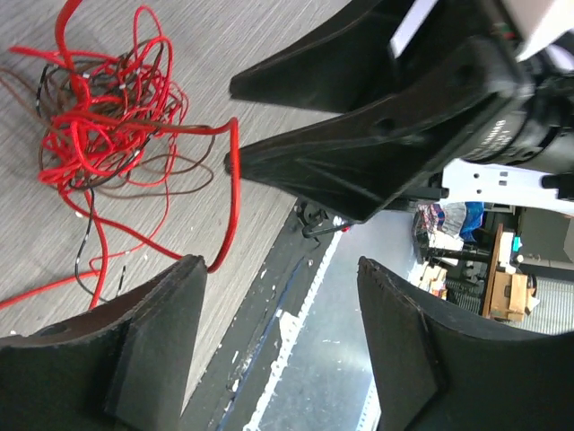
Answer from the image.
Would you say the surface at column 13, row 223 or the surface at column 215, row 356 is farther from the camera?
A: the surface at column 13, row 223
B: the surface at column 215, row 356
B: the surface at column 215, row 356

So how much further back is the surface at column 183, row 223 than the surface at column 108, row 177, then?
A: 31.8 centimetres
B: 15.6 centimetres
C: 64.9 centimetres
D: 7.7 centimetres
D: 7.7 centimetres

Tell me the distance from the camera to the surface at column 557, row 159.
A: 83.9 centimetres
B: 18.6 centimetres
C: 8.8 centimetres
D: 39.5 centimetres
B: 18.6 centimetres

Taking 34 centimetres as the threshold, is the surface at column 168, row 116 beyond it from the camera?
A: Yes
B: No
B: No

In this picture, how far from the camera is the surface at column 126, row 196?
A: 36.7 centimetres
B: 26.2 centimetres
B: 26.2 centimetres

